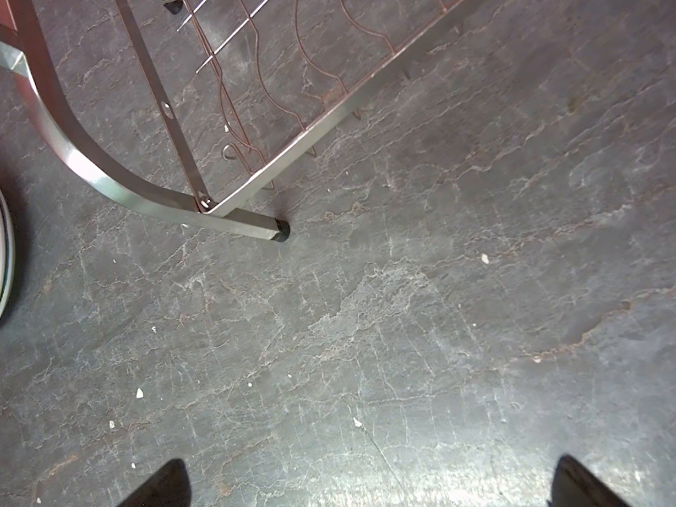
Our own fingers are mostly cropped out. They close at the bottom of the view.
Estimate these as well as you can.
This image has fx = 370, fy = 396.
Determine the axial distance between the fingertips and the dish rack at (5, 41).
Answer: 4.7 inches
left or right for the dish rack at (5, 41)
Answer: left
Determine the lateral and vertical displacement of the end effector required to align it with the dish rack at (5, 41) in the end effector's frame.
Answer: left: 6.2 inches and up: 4.0 inches
